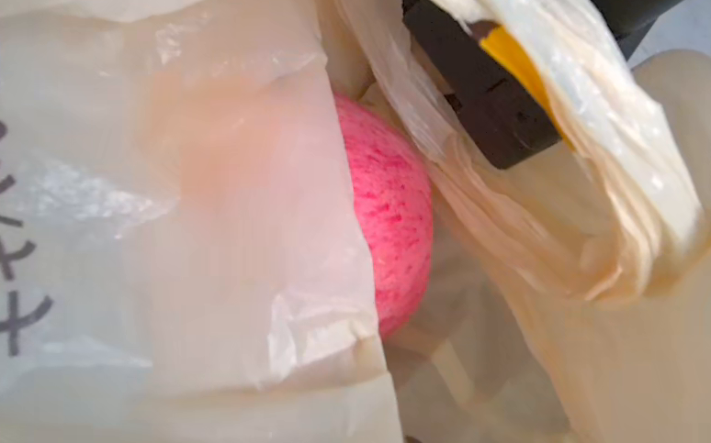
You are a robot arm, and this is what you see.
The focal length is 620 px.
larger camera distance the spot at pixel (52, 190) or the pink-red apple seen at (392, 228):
the pink-red apple seen at (392, 228)
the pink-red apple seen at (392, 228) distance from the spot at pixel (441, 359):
7.9 cm
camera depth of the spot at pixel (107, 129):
11.5 cm
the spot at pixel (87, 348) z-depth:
10.5 cm
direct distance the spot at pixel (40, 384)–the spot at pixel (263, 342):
3.8 cm
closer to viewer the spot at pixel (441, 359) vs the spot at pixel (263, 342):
the spot at pixel (263, 342)
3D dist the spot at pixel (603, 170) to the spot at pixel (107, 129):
9.2 cm
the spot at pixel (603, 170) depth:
11.2 cm
